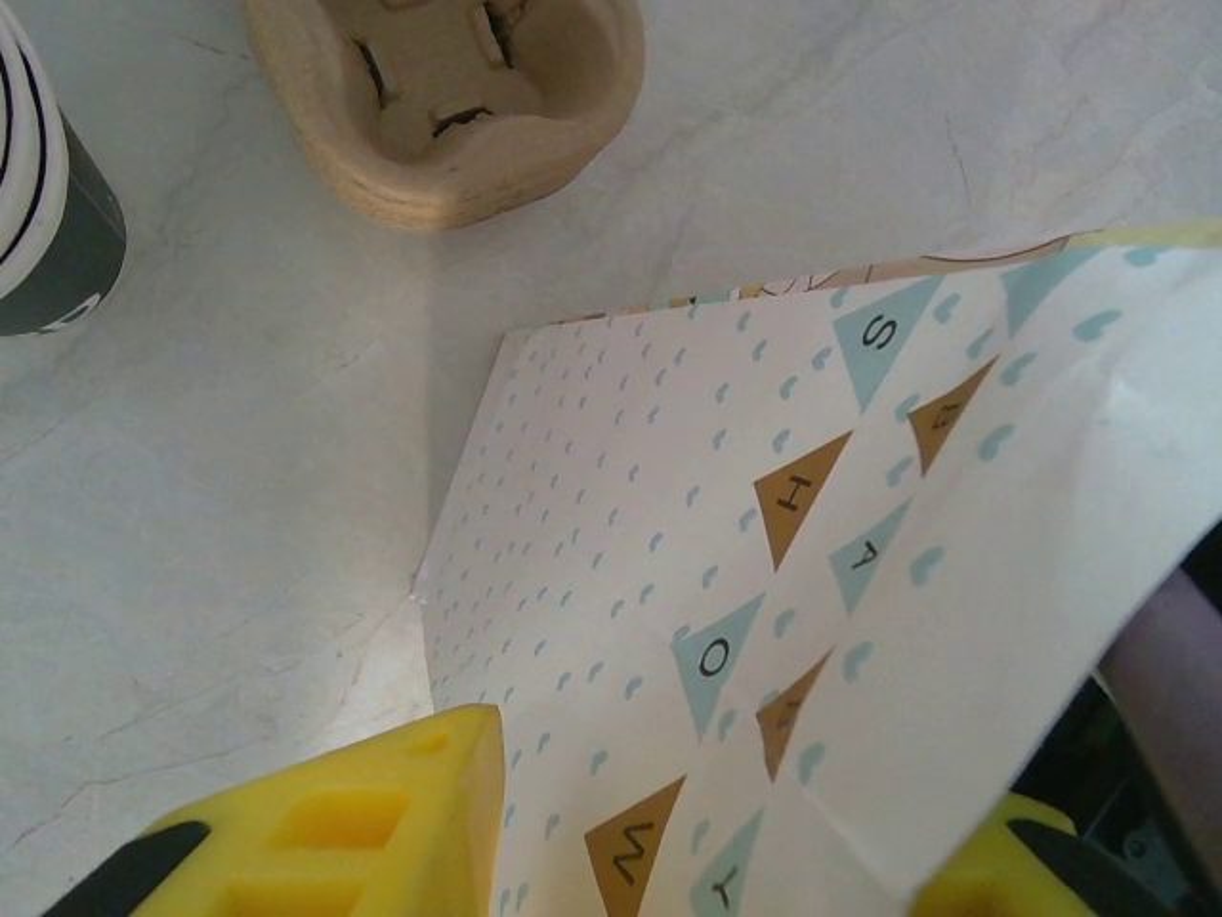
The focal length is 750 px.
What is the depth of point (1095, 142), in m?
0.390
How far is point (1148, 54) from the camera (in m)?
0.397
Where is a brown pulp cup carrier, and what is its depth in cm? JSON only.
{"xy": [443, 113], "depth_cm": 24.6}
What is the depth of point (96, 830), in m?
0.261
